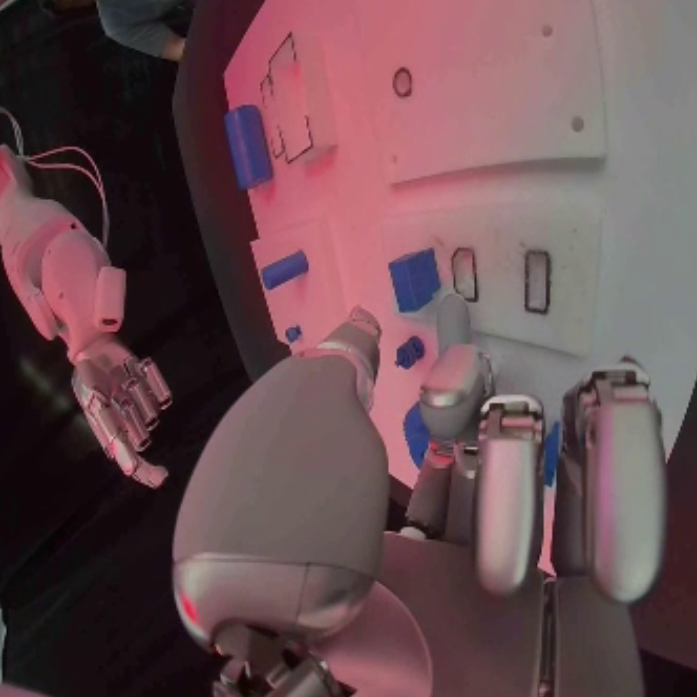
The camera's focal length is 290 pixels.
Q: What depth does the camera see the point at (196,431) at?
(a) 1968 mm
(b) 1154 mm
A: (b) 1154 mm
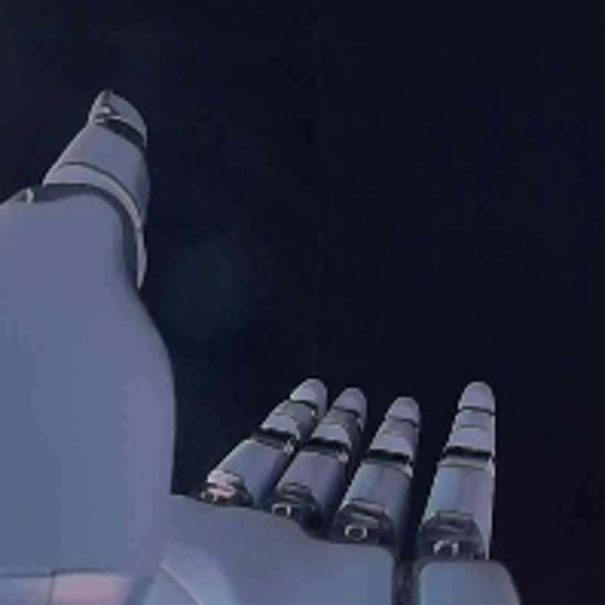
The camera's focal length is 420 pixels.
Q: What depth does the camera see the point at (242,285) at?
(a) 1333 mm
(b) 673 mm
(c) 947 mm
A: (b) 673 mm
